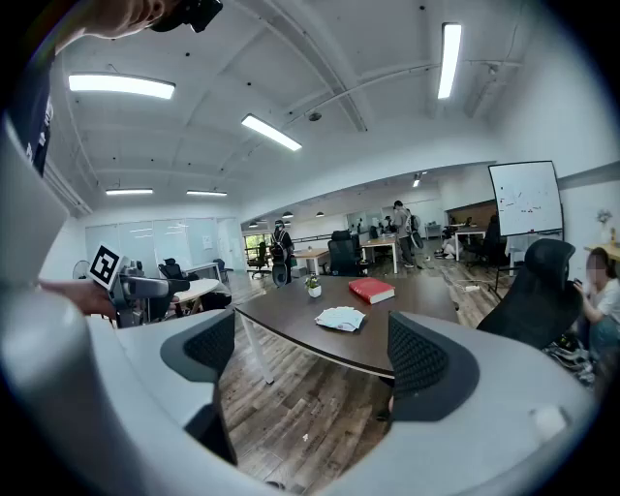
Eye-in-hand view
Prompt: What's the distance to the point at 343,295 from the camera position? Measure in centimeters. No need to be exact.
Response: 92

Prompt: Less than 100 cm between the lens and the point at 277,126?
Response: No.

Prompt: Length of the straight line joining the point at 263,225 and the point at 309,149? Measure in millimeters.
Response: 3333

